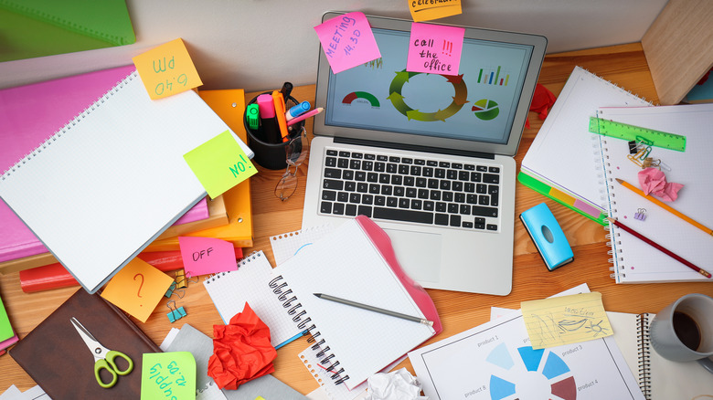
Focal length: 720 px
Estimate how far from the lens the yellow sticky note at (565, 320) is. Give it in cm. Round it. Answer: 106 centimetres.
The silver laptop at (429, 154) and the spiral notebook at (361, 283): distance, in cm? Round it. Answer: 23 centimetres.
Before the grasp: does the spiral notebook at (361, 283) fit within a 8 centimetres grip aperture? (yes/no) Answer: No.
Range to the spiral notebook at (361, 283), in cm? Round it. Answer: 105 centimetres.
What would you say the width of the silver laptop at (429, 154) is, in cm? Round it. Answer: 31 centimetres.
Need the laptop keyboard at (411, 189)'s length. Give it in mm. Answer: 272 millimetres.
